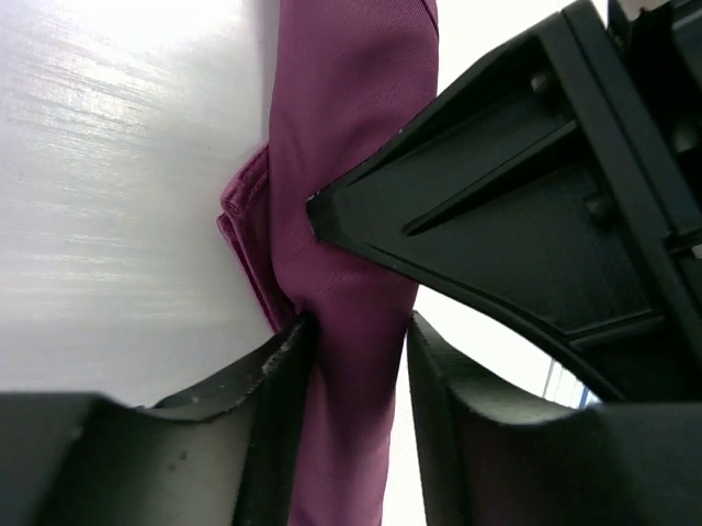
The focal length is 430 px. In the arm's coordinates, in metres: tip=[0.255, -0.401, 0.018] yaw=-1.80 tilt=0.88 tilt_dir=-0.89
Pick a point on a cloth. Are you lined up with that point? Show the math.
Cloth: at (357, 59)
Going straight down, the gripper lands at: (352, 318)
Error right in the image ≈ -0.008 m
Error up in the image ≈ 0.080 m
Image right, in the arm's axes = (cos(yaw), sin(yaw)) = (cos(-1.80), sin(-1.80)) = (-0.227, -0.974)
Image up, in the arm's axes = (-sin(yaw), cos(yaw)) = (0.974, -0.227)
Move = error right × image right + error up × image up = -0.008 × (-0.227, -0.974) + 0.080 × (0.974, -0.227) = (0.080, -0.010) m
New position = tip + move = (0.255, -0.401) + (0.080, -0.010) = (0.335, -0.411) m
Distance to move = √(0.080² + (-0.010)²) = 0.081 m
Lined up (within 0.02 m)? 0.081 ≥ 0.02, so no
